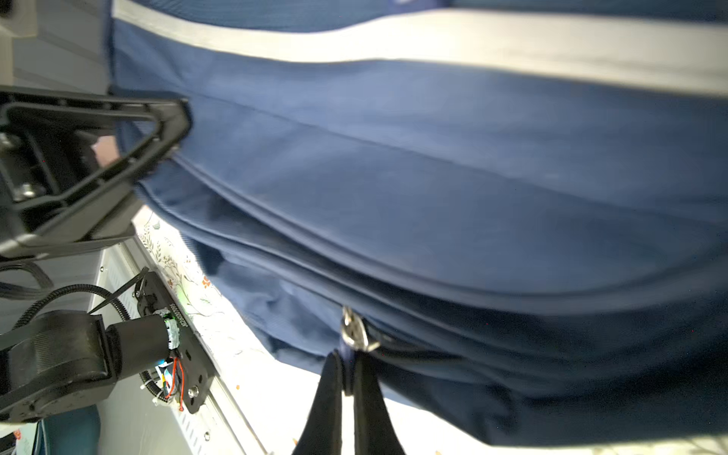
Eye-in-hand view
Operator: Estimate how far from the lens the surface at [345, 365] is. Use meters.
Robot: 0.083 m.
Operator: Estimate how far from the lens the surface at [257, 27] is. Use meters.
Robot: 0.085 m.
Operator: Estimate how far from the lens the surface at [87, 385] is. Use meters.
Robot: 0.252 m.
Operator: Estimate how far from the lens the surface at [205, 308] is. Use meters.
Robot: 0.318 m.
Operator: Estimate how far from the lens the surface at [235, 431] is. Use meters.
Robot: 0.282 m.
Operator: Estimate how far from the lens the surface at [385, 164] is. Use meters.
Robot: 0.062 m.
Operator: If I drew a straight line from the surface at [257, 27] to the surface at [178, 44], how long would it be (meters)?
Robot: 0.047 m.
